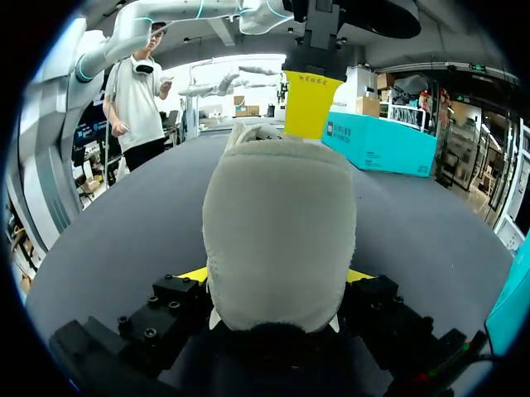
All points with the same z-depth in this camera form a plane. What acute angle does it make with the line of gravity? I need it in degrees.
29°
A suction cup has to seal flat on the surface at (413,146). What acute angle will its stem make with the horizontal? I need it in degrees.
2°
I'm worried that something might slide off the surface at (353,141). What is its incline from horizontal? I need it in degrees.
90°
